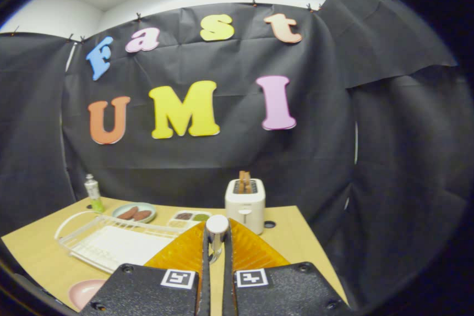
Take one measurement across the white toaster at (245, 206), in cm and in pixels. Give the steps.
Physical span ≈ 12.2 cm
Endpoints: (225, 206), (265, 206)
Span in the image = 265 - 225 = 40 px
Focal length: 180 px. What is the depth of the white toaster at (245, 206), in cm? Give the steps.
Depth = focal length · physical span / span in the image = 180 · 12.2 / 40 = 54.9 cm
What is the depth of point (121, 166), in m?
0.866
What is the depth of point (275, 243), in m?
0.453
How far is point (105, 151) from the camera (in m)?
0.857
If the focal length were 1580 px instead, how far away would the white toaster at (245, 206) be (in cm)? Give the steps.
Depth = focal length · physical span / span in the image = 1580 · 12.2 / 40 = 481.9 cm
